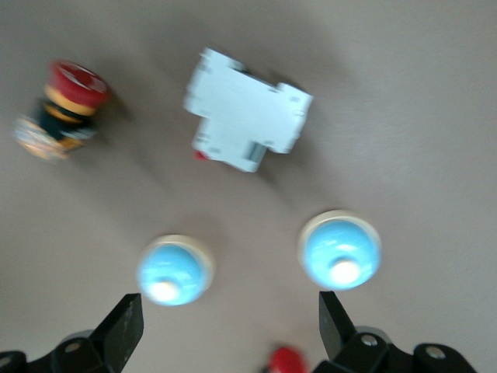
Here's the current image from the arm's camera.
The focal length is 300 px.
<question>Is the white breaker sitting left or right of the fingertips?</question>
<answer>Right.</answer>
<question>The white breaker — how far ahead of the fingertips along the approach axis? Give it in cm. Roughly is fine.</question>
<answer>Roughly 5 cm.</answer>
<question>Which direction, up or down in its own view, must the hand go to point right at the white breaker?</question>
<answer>Up.</answer>
